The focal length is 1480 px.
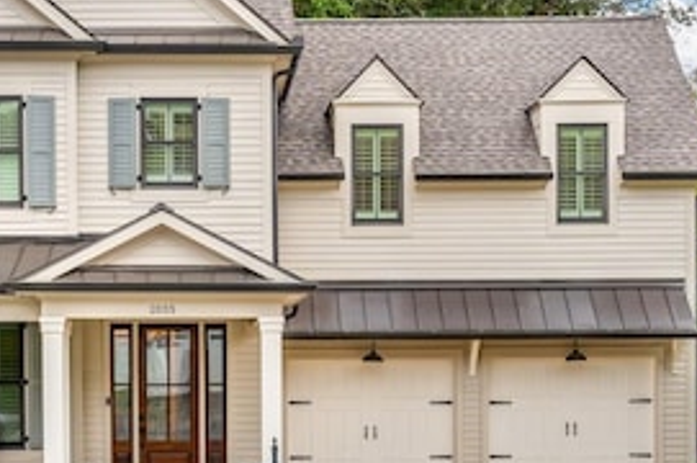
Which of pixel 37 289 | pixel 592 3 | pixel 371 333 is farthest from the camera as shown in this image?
pixel 592 3

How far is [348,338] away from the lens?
22.0 m

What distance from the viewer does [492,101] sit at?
23.9 m

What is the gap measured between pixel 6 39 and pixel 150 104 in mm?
2262

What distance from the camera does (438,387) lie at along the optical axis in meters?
22.7

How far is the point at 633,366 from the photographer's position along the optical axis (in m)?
23.0

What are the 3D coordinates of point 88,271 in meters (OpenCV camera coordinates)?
(-3.37, 0.52, 19.02)

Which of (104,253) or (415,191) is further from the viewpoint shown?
(415,191)

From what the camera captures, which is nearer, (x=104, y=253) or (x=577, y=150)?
(x=104, y=253)

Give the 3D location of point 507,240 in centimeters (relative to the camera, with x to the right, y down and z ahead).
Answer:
(245, 13, 2303)

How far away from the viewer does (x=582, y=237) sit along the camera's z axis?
2308 cm

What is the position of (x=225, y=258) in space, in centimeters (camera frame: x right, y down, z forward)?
(-162, 35, 1929)

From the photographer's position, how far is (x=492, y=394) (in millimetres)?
22825

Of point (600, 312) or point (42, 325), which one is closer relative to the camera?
point (42, 325)

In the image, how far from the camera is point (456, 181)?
22804 mm

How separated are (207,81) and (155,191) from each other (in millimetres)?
1763

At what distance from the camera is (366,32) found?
25.3 meters

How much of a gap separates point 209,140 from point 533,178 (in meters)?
5.13

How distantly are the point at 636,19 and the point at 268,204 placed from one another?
8.22 metres

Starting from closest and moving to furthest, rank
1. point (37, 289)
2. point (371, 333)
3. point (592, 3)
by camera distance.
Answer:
point (37, 289) → point (371, 333) → point (592, 3)

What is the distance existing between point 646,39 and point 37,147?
10816 millimetres

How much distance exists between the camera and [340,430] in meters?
22.6

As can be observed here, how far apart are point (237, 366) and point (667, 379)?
22.1 ft
